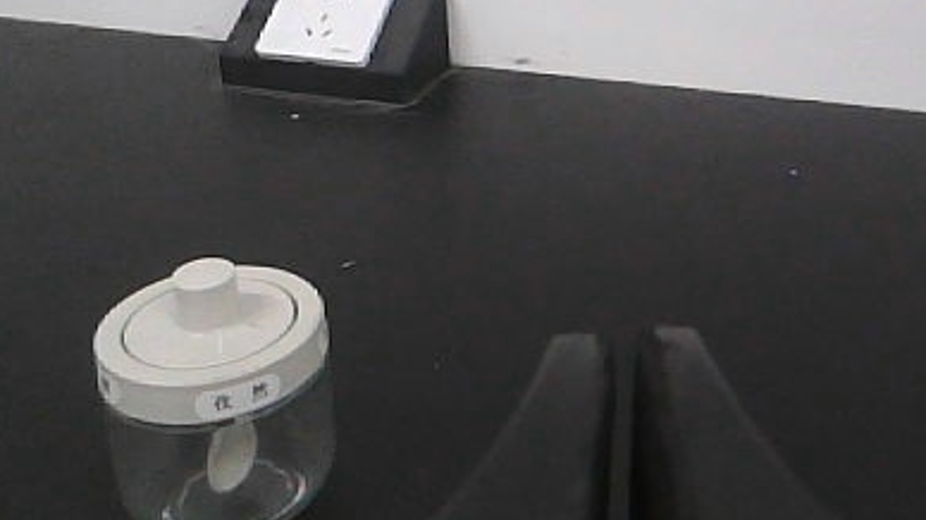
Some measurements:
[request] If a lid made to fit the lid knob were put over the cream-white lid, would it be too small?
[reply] yes
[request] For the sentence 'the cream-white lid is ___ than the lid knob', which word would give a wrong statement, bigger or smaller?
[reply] smaller
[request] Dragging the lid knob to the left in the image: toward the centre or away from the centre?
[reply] away from the centre
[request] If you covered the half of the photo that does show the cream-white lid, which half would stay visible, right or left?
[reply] right
